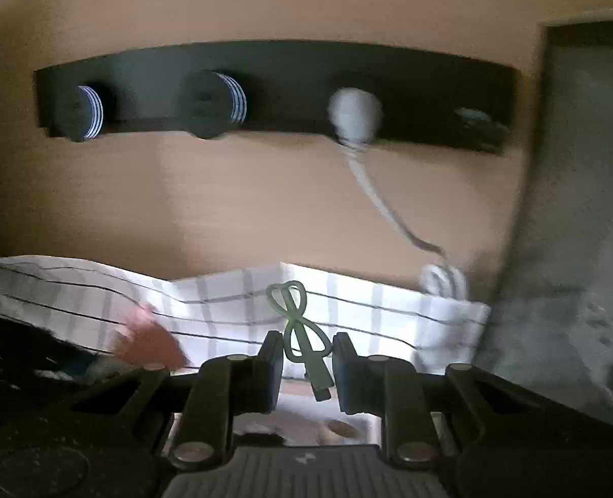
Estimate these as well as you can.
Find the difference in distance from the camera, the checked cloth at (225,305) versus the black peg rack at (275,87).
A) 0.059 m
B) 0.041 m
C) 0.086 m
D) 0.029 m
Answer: C) 0.086 m
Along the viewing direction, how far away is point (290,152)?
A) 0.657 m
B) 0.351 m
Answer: B) 0.351 m
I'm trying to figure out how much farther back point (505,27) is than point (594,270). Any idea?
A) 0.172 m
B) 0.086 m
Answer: B) 0.086 m
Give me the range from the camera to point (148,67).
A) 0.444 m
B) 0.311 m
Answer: B) 0.311 m
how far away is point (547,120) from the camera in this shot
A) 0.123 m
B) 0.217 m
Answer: B) 0.217 m
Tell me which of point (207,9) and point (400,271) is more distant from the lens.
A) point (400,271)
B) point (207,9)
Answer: A) point (400,271)
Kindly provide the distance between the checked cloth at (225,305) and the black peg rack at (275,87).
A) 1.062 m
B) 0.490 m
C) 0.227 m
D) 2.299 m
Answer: C) 0.227 m
